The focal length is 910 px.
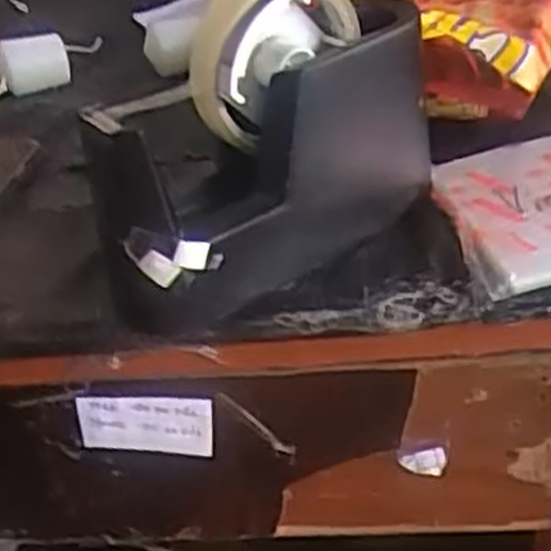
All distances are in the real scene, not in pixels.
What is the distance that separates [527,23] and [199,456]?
0.319m

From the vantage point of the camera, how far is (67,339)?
442mm

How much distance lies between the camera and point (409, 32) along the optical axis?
0.429 m

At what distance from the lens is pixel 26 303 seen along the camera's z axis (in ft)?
1.482

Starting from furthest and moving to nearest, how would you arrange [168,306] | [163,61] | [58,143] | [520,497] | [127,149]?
1. [163,61]
2. [58,143]
3. [520,497]
4. [168,306]
5. [127,149]

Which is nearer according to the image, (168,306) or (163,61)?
(168,306)

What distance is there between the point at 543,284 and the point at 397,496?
0.141m

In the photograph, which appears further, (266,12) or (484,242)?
(484,242)

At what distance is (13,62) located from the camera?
2.075 feet

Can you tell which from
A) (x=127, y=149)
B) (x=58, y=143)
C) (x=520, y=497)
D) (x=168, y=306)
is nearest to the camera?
(x=127, y=149)

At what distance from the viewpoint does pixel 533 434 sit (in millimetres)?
452

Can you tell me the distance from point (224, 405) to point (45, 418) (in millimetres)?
93

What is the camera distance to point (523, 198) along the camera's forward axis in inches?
18.25

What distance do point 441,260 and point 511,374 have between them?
0.066 metres

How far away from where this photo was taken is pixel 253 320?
1.397 ft

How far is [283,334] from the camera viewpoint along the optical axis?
428 mm

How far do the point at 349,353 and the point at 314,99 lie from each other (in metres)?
0.122

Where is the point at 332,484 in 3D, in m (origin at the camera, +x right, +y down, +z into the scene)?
(0.030, 0.111, 0.477)

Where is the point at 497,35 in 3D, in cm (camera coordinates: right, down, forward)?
(13.0, -14.0, 52.7)

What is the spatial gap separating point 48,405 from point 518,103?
0.288 m

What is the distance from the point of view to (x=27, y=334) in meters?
0.442

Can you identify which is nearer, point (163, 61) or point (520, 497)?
point (520, 497)

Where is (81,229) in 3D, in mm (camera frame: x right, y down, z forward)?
(-108, -26, 511)
